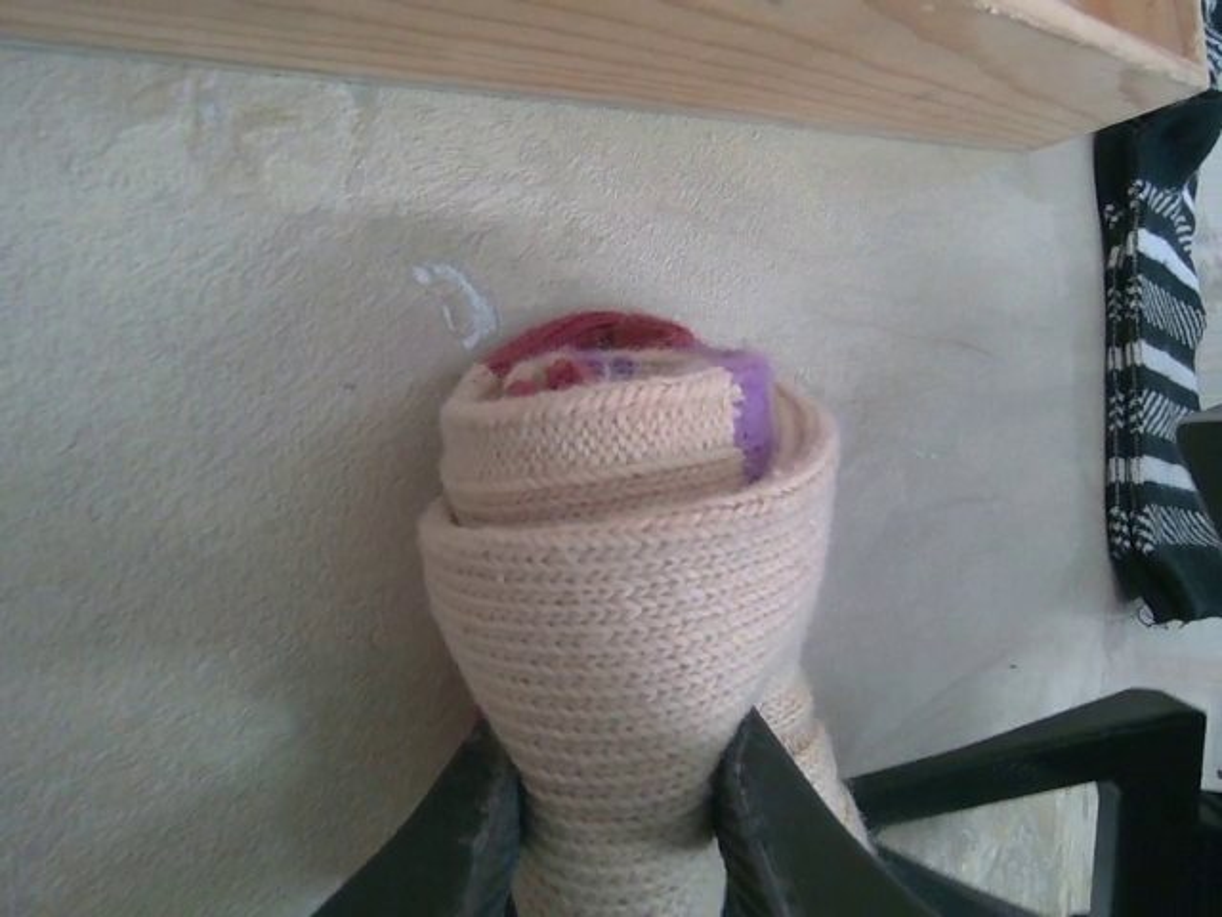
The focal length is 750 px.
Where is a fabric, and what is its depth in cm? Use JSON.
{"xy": [625, 545], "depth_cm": 6.5}
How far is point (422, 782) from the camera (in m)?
0.10
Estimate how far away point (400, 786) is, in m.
0.10
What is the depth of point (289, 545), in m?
0.10
